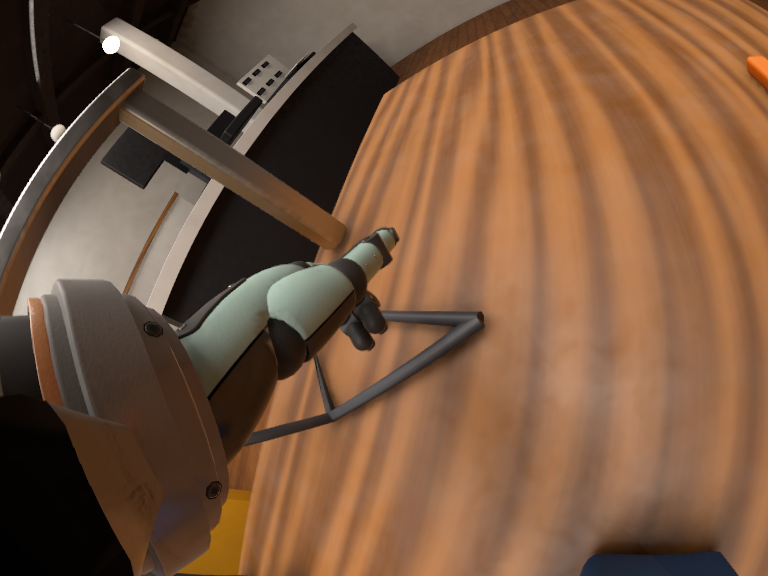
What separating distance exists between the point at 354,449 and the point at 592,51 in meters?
0.499

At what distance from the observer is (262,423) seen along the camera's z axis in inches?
75.20

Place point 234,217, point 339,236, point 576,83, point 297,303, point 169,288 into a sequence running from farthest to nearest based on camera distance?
1. point 234,217
2. point 169,288
3. point 339,236
4. point 576,83
5. point 297,303

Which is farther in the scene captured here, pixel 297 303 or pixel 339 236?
pixel 339 236

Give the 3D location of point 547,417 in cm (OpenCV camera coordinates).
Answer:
(9.1, 7.2, 13.3)

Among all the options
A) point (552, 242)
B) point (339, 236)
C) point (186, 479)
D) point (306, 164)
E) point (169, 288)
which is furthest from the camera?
point (306, 164)

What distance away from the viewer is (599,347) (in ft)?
0.423

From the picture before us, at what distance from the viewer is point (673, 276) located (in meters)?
0.107

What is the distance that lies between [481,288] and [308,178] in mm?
2232

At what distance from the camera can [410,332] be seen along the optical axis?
233 mm

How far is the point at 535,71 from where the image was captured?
0.258 meters

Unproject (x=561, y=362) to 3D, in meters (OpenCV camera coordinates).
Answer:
(0.101, 0.043, 0.142)

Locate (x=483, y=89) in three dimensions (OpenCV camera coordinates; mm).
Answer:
(135, -269, 316)

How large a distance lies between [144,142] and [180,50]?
453.7cm

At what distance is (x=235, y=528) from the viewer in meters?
1.340

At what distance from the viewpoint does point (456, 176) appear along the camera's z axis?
0.277m

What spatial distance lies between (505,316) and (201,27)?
697.5cm

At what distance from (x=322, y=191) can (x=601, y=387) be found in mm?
2357

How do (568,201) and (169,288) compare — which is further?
(169,288)

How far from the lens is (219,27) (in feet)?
10.866

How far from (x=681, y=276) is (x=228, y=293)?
0.706 ft

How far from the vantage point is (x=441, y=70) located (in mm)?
441

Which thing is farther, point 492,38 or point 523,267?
point 492,38
